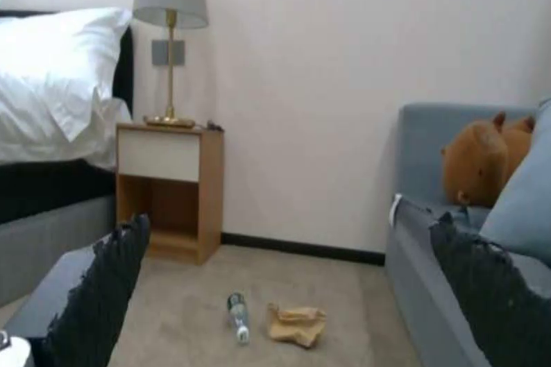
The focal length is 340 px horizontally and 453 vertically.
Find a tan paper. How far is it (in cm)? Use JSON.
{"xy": [300, 325], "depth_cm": 98.7}
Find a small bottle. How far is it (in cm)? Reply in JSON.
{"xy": [238, 311], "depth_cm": 100.6}
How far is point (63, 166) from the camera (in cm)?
126.6
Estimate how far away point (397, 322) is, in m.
1.13
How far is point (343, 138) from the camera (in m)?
1.59
